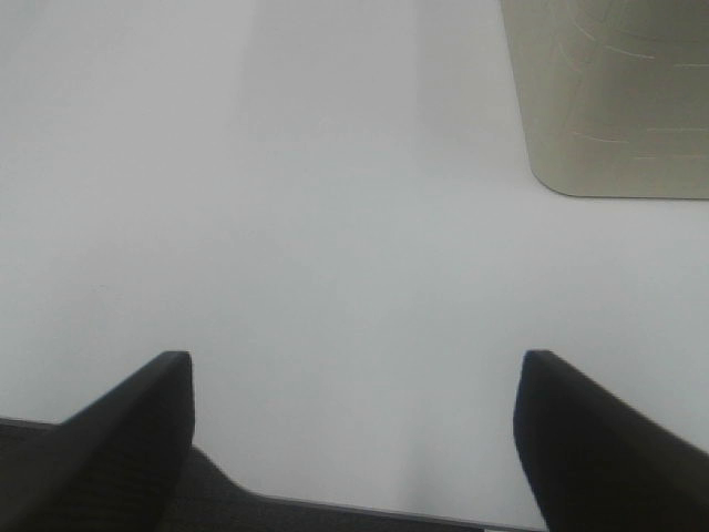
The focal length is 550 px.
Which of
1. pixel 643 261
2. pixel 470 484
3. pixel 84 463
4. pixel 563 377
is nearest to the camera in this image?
pixel 84 463

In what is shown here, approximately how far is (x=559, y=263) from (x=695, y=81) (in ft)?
0.43

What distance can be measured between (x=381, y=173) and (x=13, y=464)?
14.29 inches

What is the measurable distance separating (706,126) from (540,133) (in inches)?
3.95

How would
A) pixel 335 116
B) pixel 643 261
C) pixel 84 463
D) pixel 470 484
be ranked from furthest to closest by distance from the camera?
pixel 335 116
pixel 643 261
pixel 470 484
pixel 84 463

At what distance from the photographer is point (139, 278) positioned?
1.225 ft

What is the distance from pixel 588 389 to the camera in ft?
0.33

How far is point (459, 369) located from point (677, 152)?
19.8 centimetres

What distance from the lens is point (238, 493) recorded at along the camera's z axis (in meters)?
0.30

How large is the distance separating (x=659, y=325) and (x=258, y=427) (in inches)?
9.99

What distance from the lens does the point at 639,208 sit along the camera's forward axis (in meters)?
0.40

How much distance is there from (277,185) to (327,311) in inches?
4.46

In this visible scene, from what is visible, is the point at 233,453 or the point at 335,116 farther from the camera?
the point at 335,116

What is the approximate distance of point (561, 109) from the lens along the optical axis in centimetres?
36.0

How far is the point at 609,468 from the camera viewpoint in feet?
0.28

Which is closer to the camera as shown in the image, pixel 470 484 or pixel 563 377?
pixel 563 377

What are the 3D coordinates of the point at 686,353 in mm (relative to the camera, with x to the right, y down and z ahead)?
(201, 64, 340)

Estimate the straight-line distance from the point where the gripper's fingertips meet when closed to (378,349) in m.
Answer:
0.23

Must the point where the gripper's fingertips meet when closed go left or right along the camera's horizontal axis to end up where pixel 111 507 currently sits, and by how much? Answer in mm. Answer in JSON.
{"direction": "left", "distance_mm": 36}

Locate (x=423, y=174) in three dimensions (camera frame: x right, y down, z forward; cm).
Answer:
(5.2, -5.5, 42.0)

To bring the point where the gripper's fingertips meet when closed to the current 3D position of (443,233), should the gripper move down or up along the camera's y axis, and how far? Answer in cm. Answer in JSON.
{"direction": "up", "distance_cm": 4.1}

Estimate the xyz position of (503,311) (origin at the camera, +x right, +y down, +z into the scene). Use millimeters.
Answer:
(95, 42, 357)

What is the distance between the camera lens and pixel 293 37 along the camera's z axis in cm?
51.0

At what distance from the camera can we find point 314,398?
32.7 cm

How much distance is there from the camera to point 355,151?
17.09 inches

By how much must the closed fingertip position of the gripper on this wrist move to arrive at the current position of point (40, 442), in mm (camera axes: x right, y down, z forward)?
(-45, -3, -40)
